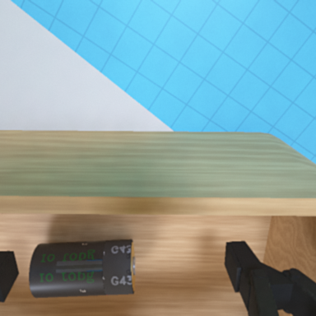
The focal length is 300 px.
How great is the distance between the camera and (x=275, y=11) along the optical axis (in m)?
0.16

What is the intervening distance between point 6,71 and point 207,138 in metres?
0.12

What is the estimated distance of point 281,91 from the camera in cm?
17.2

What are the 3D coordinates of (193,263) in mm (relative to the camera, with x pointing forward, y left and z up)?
(210, -25, -75)

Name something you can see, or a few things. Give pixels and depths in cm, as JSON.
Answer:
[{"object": "battery", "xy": [82, 268], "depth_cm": 17.2}, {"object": "bin", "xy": [139, 187], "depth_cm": 10.7}]

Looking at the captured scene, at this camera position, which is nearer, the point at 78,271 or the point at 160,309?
the point at 78,271

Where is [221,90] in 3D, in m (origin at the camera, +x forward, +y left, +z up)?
(0.170, -0.036, 0.039)

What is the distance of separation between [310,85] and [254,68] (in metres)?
0.03

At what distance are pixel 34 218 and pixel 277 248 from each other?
0.516ft

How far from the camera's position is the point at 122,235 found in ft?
0.65

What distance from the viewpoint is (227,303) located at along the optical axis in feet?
0.74

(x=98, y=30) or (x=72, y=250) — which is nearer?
(x=98, y=30)

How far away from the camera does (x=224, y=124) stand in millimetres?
178

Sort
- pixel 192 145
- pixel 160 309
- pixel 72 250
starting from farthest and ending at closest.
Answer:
pixel 160 309, pixel 72 250, pixel 192 145

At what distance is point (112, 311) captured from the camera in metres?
0.22

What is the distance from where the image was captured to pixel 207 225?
199mm

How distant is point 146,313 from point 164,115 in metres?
0.15

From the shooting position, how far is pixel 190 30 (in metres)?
0.16
